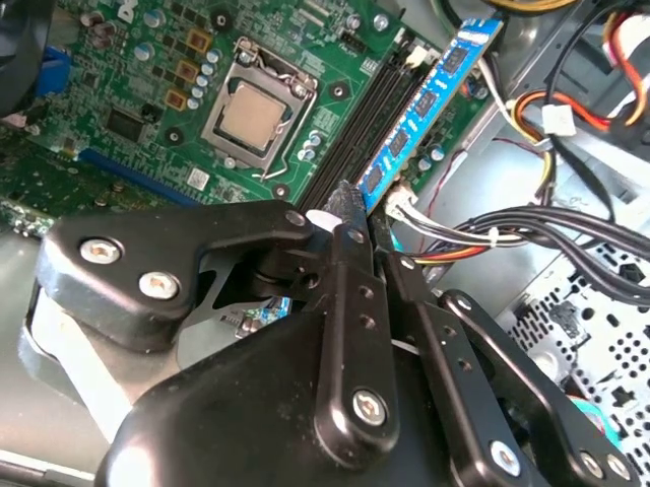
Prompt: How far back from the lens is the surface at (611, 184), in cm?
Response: 22.3

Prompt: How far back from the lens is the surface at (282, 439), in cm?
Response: 6.1

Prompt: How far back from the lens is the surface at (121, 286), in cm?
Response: 6.9

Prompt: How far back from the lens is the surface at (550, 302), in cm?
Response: 31.8

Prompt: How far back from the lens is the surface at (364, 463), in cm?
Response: 6.2

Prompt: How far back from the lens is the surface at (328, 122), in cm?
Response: 24.5

